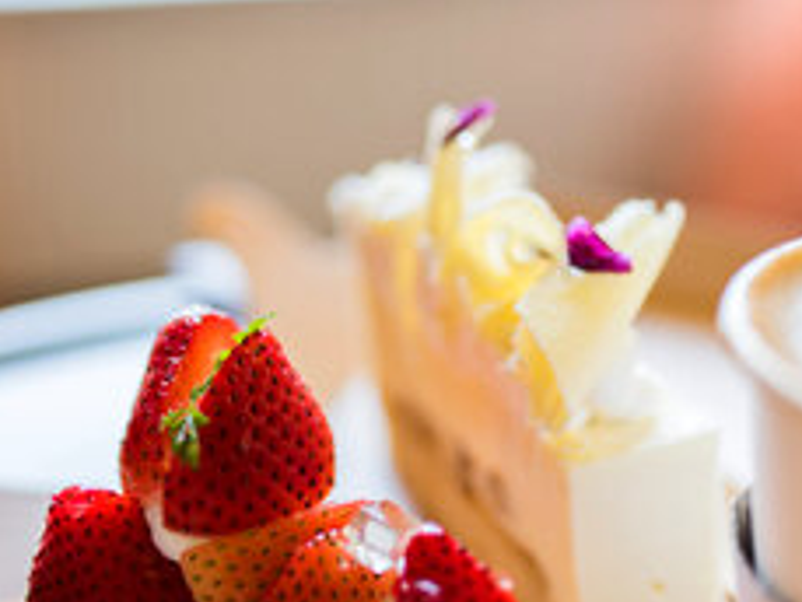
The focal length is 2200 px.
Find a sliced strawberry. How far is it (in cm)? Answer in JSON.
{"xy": [246, 442], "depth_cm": 38.4}
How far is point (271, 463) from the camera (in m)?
0.389
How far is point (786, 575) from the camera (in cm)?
34.5
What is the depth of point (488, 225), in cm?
45.9
